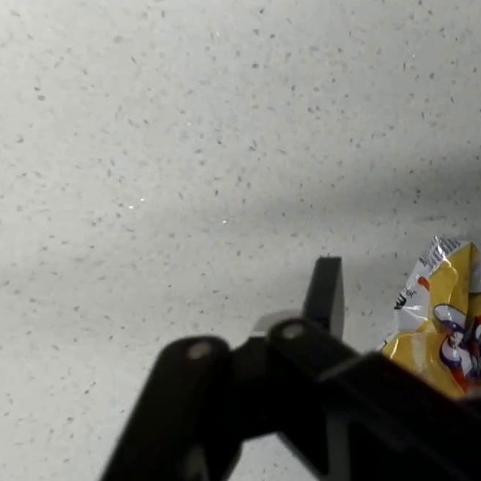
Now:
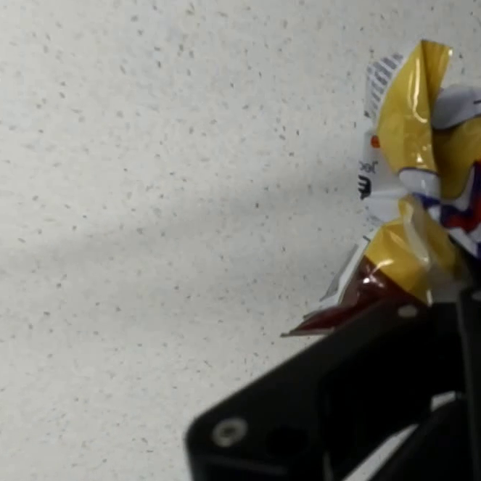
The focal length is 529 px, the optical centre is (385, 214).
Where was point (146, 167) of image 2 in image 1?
[190, 285]
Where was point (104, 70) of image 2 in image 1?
[162, 194]
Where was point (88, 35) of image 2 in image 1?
[151, 162]
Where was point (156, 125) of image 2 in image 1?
[205, 246]
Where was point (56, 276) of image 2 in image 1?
[86, 384]
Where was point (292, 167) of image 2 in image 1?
hidden
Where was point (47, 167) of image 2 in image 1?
[93, 280]
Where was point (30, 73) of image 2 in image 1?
[89, 193]
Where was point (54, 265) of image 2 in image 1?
[85, 372]
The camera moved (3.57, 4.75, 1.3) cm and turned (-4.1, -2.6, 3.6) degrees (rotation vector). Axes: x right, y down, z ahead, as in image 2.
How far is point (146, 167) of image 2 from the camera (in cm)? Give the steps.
In image 1: (190, 285)
Lens distortion: small
With the camera's turn undone = (190, 285) rotated by (4.1, 2.6, -3.6) degrees = (222, 257)
Disparity in y = 257 − 167 = 90 px
Pixels from centre = 257 − 214 = 43 px
Depth = (focal length × move down − pixels from centre × move ahead) ÷ disparity = (529 × 4.75 − 43 × 1.3) ÷ 90 = (2512.75 − 55.9) ÷ 90 = 2456.85 ÷ 90 = 27.3 cm
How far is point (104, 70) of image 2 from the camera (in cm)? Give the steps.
In image 1: (162, 194)
Lens distortion: small
With the camera's turn undone = (162, 194) rotated by (4.1, 2.6, -3.6) degrees = (187, 170)
Disparity in y = 170 − 70 = 100 px
Pixels from centre = 170 − 214 = -44 px
Depth = (focal length × move down − pixels from centre × move ahead) ÷ disparity = (529 × 4.75 − (-44) × 1.3) ÷ 100 = (2512.75 − (-57.2)) ÷ 100 = 2569.95 ÷ 100 = 25.7 cm
